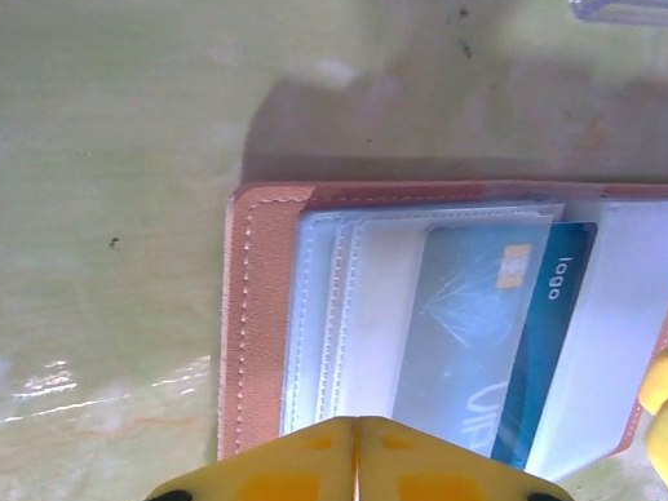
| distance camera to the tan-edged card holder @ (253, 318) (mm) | 100 |
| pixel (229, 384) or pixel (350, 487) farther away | pixel (229, 384) |
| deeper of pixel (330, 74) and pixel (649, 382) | pixel (649, 382) |
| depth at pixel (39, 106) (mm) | 76 |
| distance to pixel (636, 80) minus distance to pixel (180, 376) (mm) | 28 |
